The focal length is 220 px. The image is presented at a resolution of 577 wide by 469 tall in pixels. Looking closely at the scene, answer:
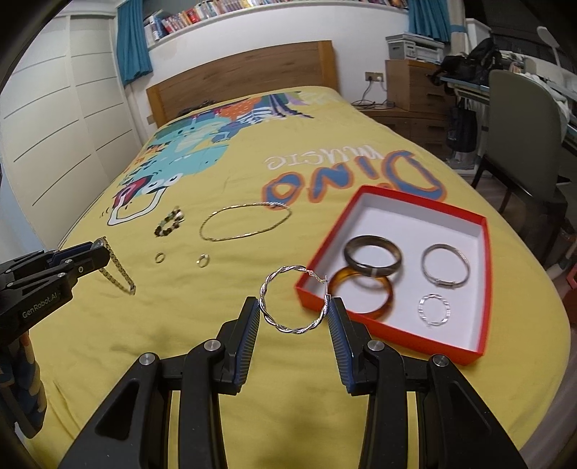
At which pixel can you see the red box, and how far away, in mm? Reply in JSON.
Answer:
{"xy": [480, 289], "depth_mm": 189}

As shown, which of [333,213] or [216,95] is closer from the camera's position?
[333,213]

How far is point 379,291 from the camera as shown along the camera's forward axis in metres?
0.236

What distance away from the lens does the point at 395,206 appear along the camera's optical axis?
1.017 ft

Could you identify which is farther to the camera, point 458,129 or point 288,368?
point 458,129

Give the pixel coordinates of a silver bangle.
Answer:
(447, 264)

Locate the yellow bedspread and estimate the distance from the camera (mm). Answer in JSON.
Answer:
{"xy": [360, 127], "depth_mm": 698}

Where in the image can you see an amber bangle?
[362, 296]

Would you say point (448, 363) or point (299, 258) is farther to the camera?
point (299, 258)

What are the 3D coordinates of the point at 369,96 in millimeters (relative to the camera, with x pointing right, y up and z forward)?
(645, 1281, 1507)

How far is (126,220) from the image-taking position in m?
0.466

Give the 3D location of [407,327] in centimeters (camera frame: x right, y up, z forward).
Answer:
(11.7, -8.4, 19.8)

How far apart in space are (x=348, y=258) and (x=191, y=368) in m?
0.216

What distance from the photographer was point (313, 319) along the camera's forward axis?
8.93 inches

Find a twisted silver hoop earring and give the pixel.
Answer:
[295, 304]

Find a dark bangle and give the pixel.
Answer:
[371, 255]

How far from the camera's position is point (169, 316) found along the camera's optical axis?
0.248m

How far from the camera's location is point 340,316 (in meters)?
0.098

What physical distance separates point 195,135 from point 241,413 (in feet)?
4.026

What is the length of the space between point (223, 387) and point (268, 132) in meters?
0.862

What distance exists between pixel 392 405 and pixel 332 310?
0.062m

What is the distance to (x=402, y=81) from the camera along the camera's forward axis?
3.843 ft

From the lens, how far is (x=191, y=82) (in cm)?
128.7
